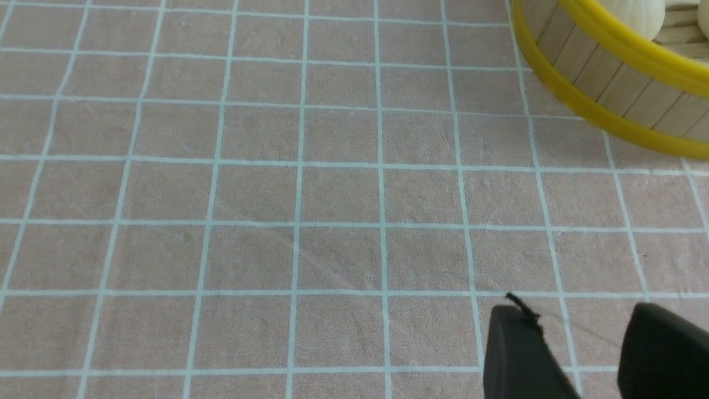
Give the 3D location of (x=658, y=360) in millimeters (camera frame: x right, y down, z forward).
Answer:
(54, 29, 99)

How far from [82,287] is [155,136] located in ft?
0.315

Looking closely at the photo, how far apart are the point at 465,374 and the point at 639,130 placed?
0.610 ft

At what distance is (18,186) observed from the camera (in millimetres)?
311

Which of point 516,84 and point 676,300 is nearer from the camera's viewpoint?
point 676,300

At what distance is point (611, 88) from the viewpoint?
0.329 m

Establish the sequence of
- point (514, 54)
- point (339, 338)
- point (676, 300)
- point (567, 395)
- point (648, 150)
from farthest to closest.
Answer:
point (514, 54) → point (648, 150) → point (676, 300) → point (339, 338) → point (567, 395)

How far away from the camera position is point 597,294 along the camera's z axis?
0.299 meters

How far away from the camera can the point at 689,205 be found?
0.330m

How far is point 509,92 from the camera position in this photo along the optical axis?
1.193 ft

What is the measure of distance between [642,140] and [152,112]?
300mm

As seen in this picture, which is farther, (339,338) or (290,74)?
(290,74)

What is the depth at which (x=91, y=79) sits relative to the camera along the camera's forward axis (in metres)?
0.349

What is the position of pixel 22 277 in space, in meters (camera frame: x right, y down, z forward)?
(-0.169, 0.039, 0.287)

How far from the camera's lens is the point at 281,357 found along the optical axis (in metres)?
0.274

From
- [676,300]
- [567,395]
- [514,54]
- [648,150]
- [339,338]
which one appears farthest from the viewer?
[514,54]

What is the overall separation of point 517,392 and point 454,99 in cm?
29.2

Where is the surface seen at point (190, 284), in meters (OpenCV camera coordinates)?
(-0.085, 0.044, 0.290)

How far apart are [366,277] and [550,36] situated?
0.627 feet

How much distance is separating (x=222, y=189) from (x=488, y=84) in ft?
0.603

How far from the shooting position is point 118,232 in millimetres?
301

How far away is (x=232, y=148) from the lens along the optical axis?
33.1 cm

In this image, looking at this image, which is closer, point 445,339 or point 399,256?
point 445,339
